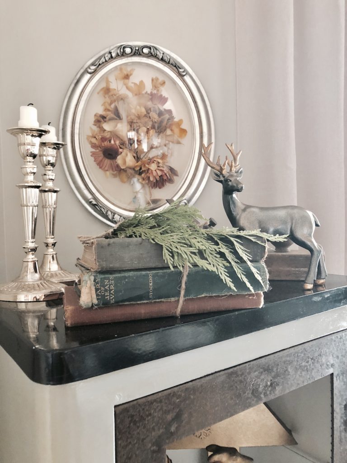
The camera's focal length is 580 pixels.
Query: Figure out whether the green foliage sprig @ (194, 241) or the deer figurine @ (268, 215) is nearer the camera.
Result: the green foliage sprig
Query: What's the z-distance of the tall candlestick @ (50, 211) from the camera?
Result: about 76.4 cm
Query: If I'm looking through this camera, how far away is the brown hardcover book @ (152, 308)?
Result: about 57.5 cm
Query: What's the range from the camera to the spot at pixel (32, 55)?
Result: about 81.0 cm
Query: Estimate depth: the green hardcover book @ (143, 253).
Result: about 57.3 cm
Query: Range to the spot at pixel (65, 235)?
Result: about 85.1 cm
